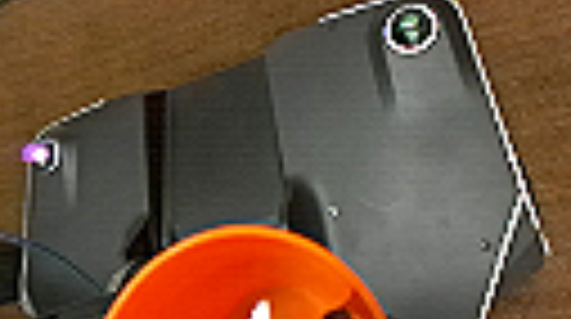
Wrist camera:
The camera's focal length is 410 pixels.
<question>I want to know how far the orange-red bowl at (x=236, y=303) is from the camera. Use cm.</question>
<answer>The orange-red bowl at (x=236, y=303) sits about 14.7cm away.</answer>
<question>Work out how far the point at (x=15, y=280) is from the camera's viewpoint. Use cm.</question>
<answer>Looks like 70.5cm.</answer>
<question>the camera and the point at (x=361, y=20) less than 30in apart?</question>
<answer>yes</answer>
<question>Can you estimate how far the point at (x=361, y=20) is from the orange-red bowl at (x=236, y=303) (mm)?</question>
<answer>Estimated: 397mm.</answer>
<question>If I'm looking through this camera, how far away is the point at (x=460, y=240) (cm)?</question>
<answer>About 38.0cm from the camera.</answer>
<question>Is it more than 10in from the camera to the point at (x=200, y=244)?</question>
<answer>no</answer>
